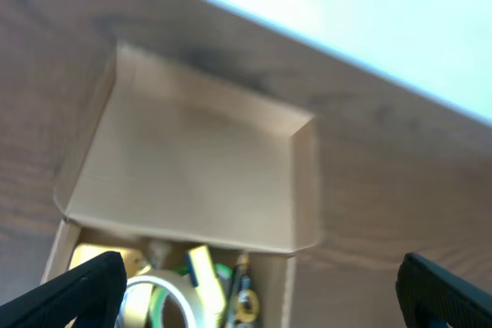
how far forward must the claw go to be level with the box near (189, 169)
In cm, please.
16.1cm ahead.
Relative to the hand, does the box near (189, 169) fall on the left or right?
Hmm, left.
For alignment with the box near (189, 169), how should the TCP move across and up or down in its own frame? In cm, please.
Go 6.1cm left and 4.6cm down.
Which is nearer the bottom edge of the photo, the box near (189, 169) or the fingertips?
The fingertips are closer to the bottom edge than the box near (189, 169).
